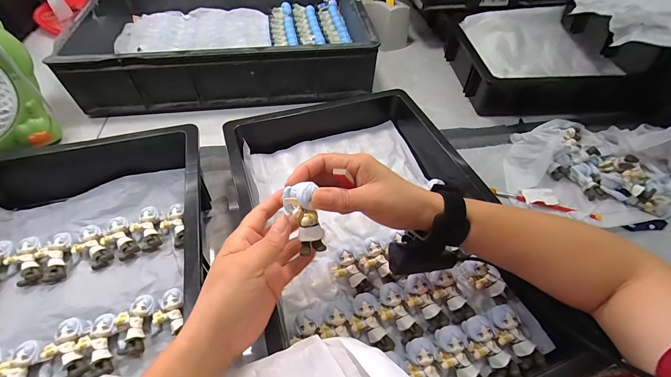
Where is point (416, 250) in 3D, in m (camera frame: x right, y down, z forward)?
(0.081, 0.062, 0.305)

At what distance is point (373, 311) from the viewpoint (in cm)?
33.0

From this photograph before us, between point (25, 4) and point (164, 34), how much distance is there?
0.341 metres

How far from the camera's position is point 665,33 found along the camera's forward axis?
39.7cm

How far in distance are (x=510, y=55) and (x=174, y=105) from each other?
71.3 centimetres

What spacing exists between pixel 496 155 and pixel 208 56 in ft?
1.744

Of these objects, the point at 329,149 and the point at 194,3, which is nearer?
the point at 329,149

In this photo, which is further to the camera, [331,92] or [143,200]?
[331,92]

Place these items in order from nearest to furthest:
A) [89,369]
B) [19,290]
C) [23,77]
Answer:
[89,369], [19,290], [23,77]

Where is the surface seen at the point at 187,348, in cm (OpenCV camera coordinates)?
(-9.7, 10.5, 19.9)

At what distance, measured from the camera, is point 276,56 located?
21.44 inches

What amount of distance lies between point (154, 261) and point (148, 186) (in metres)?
0.124

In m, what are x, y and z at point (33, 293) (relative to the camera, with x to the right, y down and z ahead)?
(-0.368, 0.128, 0.371)

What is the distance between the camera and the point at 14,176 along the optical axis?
43.3 cm

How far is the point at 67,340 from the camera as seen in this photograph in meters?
0.323

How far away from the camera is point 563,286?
0.290 metres

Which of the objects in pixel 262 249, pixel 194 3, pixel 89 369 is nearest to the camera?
pixel 262 249

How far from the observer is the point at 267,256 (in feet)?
0.780

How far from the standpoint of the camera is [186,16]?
76.4 cm

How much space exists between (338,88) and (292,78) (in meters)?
0.096

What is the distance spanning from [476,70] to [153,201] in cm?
59.9

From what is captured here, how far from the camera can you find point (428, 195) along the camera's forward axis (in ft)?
0.934

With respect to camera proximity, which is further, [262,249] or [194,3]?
[194,3]
